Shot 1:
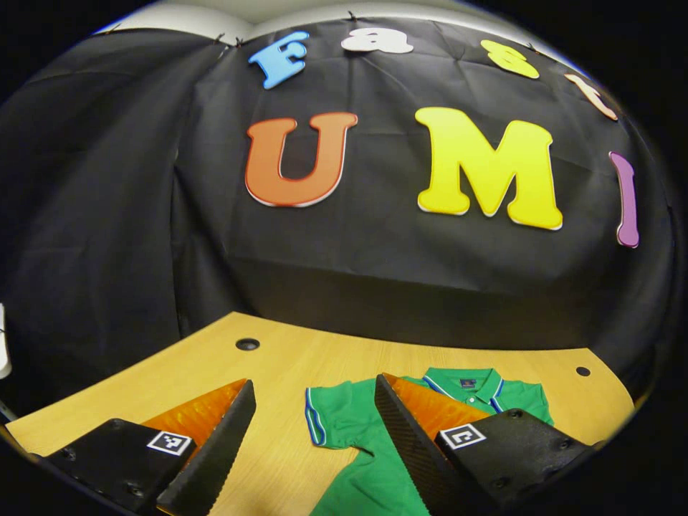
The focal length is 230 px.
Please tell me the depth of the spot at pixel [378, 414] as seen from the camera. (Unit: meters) That's 0.271 meters.
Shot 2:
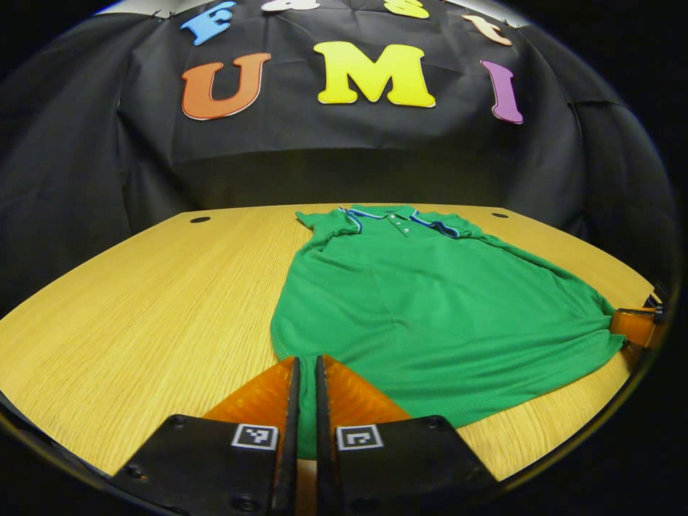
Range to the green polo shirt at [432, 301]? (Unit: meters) Close to 0.213 meters.
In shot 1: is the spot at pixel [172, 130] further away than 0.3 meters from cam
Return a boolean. true
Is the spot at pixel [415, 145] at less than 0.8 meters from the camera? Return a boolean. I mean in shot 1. true
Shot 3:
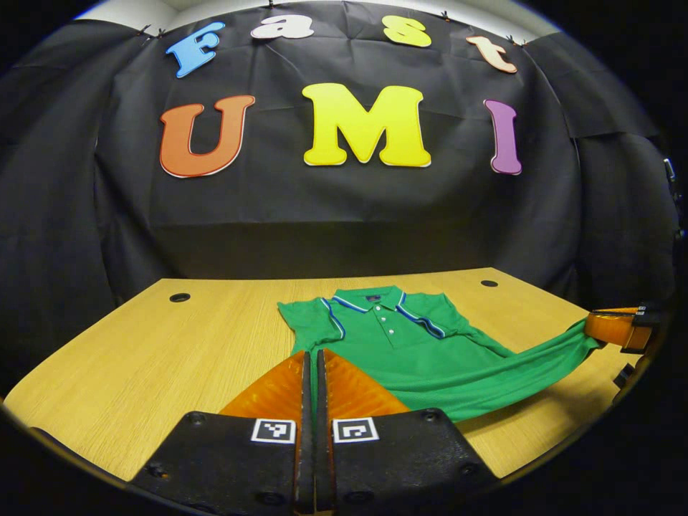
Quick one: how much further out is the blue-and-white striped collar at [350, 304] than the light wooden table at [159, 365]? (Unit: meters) Around 0.231 meters, I think.
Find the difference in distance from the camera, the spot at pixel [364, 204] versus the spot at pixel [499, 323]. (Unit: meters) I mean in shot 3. The spot at pixel [364, 204] sits 0.202 meters further back.
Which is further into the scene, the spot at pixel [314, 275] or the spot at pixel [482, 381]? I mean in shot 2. Probably the spot at pixel [314, 275].
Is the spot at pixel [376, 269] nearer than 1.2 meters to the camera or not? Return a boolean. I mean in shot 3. true
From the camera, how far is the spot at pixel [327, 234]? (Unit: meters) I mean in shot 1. 0.508 meters or so.
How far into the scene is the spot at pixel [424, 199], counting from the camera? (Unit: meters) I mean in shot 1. 0.455 meters from the camera.
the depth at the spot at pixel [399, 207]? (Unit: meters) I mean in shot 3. Somewhere near 0.578 meters.
